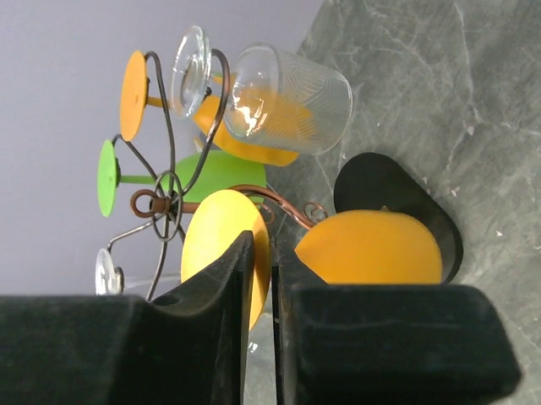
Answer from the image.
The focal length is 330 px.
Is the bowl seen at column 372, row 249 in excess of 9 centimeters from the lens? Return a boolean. True
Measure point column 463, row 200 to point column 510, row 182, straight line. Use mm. 50 millimeters
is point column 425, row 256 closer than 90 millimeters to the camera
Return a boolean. False
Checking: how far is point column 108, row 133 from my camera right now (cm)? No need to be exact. 61 centimeters
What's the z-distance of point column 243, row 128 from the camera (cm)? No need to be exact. 22 centimeters
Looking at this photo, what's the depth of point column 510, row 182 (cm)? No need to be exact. 35 centimeters
